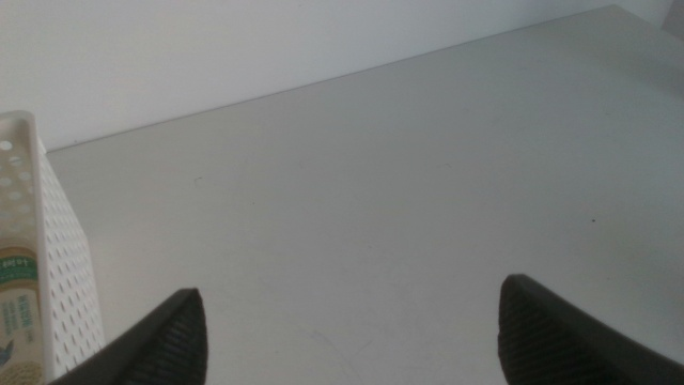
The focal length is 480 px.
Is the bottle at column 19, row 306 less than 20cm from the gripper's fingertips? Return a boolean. False
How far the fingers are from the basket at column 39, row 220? About 27.4cm.
